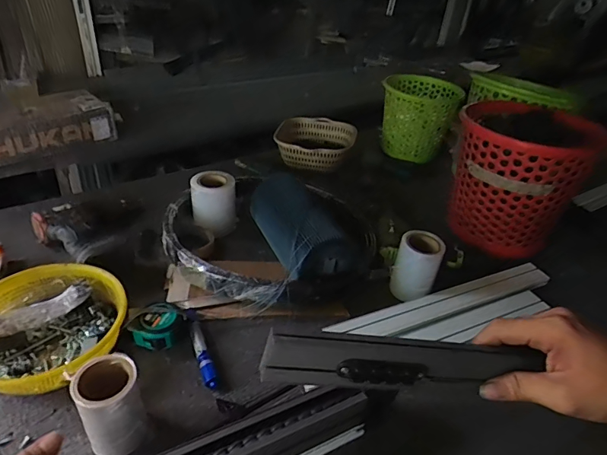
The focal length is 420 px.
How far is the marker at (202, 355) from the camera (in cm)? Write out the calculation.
Edges: (190, 310), (214, 390)
Physical span across the view ≈ 11.5 cm
Apparent span = sqrt((214 - 190)^2 + (390 - 310)^2) = 84 px
Distance = focal length * physical span / apparent span = 420 * 11.5 / 84 = 57.5 cm
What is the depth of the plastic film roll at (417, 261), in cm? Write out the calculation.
Edges: (427, 231), (404, 301)
Physical span across the view ≈ 12.3 cm
Apparent span = sqrt((427 - 404)^2 + (301 - 231)^2) = 74 px
Distance = focal length * physical span / apparent span = 420 * 12.3 / 74 = 69.8 cm
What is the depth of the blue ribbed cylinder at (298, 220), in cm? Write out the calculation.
Edges: (263, 179), (346, 274)
Physical span across the view ≈ 22.5 cm
Apparent span = sqrt((346 - 263)^2 + (274 - 179)^2) = 126 px
Distance = focal length * physical span / apparent span = 420 * 22.5 / 126 = 75.0 cm
